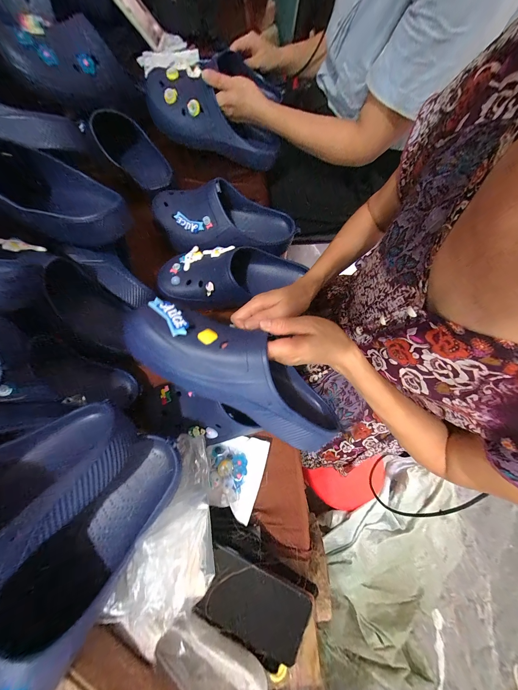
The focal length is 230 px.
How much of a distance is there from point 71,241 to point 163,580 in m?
0.445

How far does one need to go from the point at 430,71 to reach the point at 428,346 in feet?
1.541

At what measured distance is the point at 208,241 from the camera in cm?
45.3

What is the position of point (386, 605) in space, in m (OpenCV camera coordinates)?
(0.392, 0.802, 0.713)

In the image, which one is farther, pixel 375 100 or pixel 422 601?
pixel 422 601

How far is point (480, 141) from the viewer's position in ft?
0.606

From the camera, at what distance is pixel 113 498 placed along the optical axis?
264mm

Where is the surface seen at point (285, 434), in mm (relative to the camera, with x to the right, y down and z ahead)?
(33, 111, 286)

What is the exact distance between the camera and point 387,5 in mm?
372

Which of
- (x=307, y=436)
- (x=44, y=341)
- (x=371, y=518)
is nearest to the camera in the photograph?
(x=307, y=436)

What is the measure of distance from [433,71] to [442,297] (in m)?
0.440

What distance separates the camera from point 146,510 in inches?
10.28

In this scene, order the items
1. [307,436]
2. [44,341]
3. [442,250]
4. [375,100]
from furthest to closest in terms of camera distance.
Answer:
[375,100]
[44,341]
[307,436]
[442,250]

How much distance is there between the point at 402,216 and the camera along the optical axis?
0.859 feet

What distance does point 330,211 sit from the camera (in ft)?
2.225

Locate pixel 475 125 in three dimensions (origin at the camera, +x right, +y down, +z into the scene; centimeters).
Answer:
(17.4, -17.6, 18.6)

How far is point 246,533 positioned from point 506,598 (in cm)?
139.7

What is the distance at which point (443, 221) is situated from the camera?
0.694 ft

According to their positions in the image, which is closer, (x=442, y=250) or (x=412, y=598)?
(x=442, y=250)

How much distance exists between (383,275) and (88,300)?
0.429 metres

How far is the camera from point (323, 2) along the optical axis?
2.445 ft

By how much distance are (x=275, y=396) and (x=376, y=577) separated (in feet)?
2.885
